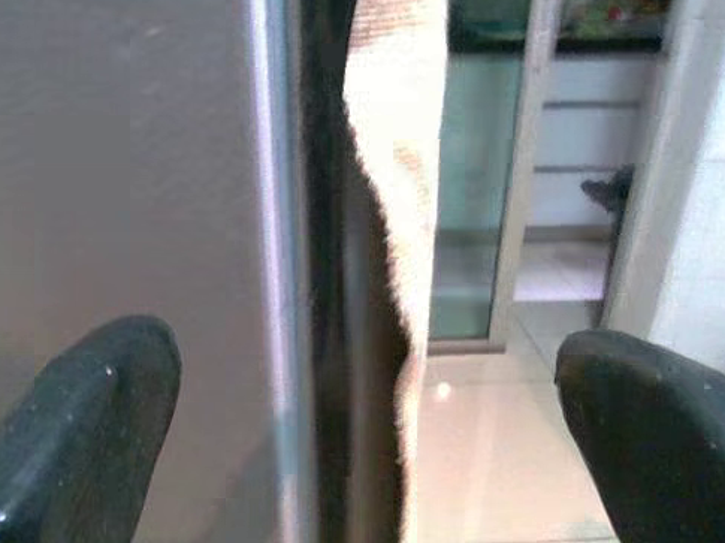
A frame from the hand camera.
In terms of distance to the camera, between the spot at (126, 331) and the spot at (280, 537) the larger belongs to the spot at (280, 537).
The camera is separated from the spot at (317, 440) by 18.4 cm.
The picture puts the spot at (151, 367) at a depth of 8.5 cm.
